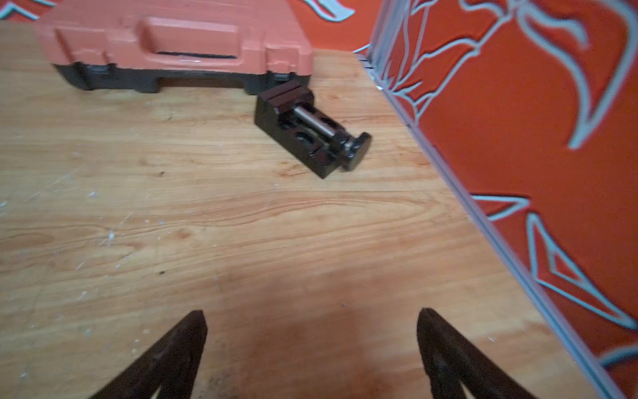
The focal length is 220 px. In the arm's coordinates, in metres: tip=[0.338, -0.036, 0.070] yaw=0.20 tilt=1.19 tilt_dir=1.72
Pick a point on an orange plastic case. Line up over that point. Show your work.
Orange plastic case: pixel (172, 38)
Spot straight below the gripper: (300, 349)
Offset right in the picture ≈ -0.170 m
Offset up in the picture ≈ 0.278 m
Picture right, in the arm's axes = (cos(yaw), sin(yaw)) = (cos(0.20), sin(0.20)) = (0.980, 0.199)
Picture up, in the arm's axes = (-sin(yaw), cos(yaw)) = (-0.199, 0.980)
Move = offset right × picture right + offset up × picture up = -0.170 × (0.980, 0.199) + 0.278 × (-0.199, 0.980) = (-0.222, 0.239) m
Goal = tip + move = (0.338, -0.036) + (-0.222, 0.239) = (0.116, 0.203) m
Length of the move = √((-0.222)² + 0.239²) = 0.326 m
Lined up before the move (within 0.02 m)? 0.326 ≥ 0.02, so no
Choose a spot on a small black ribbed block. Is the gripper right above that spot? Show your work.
Small black ribbed block: pixel (310, 133)
Spot straight below the gripper: (300, 349)
Offset right in the picture ≈ 0.001 m
Offset up in the picture ≈ 0.179 m
Picture right, in the arm's axes = (cos(yaw), sin(yaw)) = (cos(0.20), sin(0.20)) = (0.980, 0.199)
Picture up, in the arm's axes = (-sin(yaw), cos(yaw)) = (-0.199, 0.980)
Move = offset right × picture right + offset up × picture up = 0.001 × (0.980, 0.199) + 0.179 × (-0.199, 0.980) = (-0.035, 0.176) m
Goal = tip + move = (0.338, -0.036) + (-0.035, 0.176) = (0.303, 0.140) m
Length of the move = √((-0.035)² + 0.176²) = 0.179 m
Lined up (within 0.02 m)? 0.179 ≥ 0.02, so no
